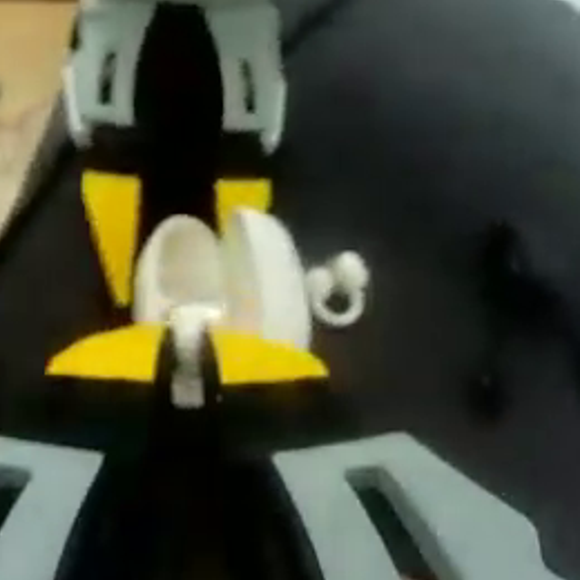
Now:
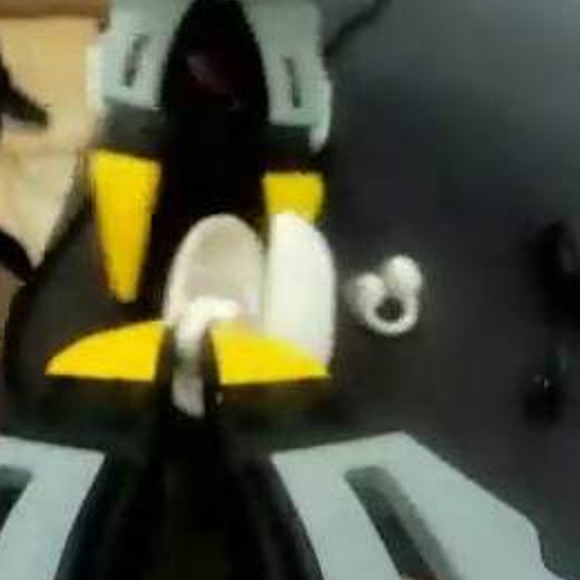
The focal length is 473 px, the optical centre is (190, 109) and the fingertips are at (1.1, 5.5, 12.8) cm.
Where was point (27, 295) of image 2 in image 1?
out of view
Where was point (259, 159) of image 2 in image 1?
[214, 163]
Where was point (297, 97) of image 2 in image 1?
[251, 102]
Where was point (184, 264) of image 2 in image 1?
[150, 263]
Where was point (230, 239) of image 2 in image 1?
[191, 240]
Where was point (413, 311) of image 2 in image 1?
[359, 304]
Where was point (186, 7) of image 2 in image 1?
[149, 16]
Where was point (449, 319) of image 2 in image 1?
[394, 314]
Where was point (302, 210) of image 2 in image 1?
[256, 207]
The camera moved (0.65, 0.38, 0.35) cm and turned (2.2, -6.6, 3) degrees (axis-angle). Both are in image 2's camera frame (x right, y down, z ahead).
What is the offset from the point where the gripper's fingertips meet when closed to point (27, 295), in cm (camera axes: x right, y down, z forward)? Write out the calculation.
In image 1: out of view, so can't triangulate
Depth by eye ~ 16.5 cm
Right of the camera ~ -6.3 cm
Down from the camera ~ 7.2 cm
Offset = (right, down, depth) - fingertips = (-6.3, 7.2, 16.5) - (1.1, 5.5, 12.8) = (-7.4, 1.7, 3.7) cm
If I closed now, would that point be between the fingertips? no
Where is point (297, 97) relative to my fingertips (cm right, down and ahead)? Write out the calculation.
In image 1: (251, 102)
Lens distortion: too large to triangulate
Depth by eye ~ 18.4 cm
Right of the camera = (x - centre x) * depth / focal length = (297 - 190) * 18.4 / 473 = 4.2 cm
Down from the camera = (y - centre y) * depth / focal length = (97 - 109) * 18.4 / 473 = -0.5 cm
Offset = (right, down, depth) - fingertips = (4.2, -0.5, 18.4) - (1.1, 5.5, 12.8) = (3.1, -6.0, 5.6) cm
If I closed now, would that point be between the fingertips? no
